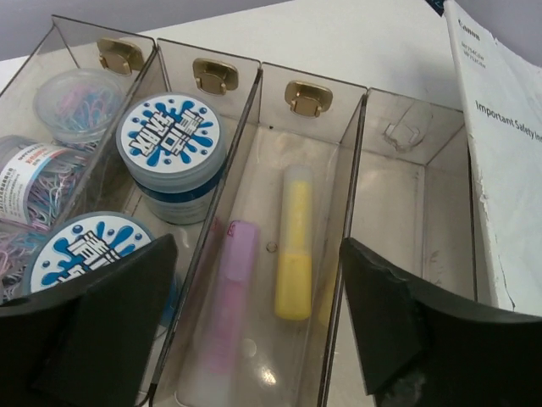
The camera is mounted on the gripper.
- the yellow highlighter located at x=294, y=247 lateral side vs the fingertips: right
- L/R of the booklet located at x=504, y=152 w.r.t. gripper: right
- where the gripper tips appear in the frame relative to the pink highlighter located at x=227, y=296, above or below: above
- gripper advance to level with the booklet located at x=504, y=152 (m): 0.10
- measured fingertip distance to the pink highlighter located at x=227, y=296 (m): 0.09
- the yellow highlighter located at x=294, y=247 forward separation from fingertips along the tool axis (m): 0.05
